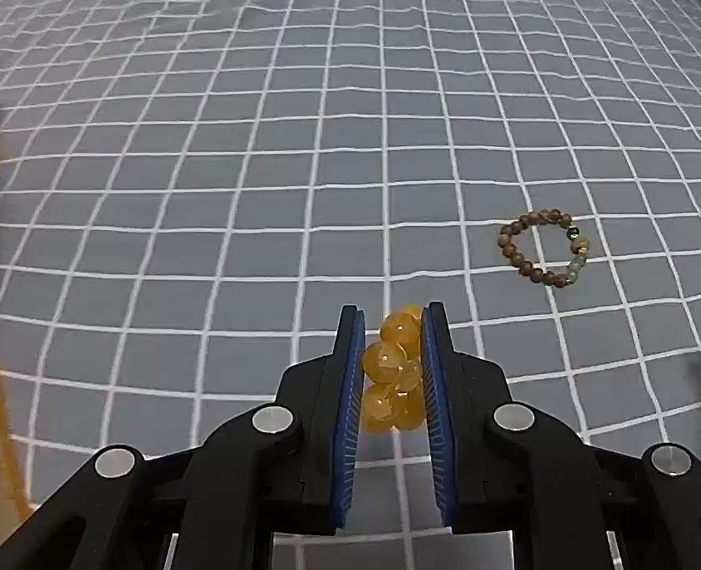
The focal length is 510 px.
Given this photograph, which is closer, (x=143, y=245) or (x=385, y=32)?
(x=143, y=245)

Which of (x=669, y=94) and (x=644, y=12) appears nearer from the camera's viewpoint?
(x=669, y=94)

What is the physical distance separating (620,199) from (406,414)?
0.990 ft

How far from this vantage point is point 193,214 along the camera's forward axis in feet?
1.061

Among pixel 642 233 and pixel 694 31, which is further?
pixel 694 31

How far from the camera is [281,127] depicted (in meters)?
0.374

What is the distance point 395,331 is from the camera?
126mm

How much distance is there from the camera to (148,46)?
44.1 centimetres

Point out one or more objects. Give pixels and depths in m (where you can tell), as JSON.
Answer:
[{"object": "brown wooden bead bracelet", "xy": [544, 252]}, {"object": "grey checked bed", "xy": [311, 73], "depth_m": 0.415}, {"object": "yellow amber bead bracelet", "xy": [392, 380]}]

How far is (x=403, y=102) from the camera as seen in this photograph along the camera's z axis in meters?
0.394

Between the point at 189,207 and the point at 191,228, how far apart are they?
2.0cm

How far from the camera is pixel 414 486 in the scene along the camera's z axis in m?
0.233

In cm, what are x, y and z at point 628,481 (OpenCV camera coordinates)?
(4.2, 3.2, 6.7)

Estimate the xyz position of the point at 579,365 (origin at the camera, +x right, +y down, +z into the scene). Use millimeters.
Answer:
(127, 49, 266)

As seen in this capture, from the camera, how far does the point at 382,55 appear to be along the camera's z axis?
43.6cm

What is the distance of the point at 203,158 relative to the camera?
353mm

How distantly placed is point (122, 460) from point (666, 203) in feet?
1.285

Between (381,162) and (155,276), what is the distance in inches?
6.82
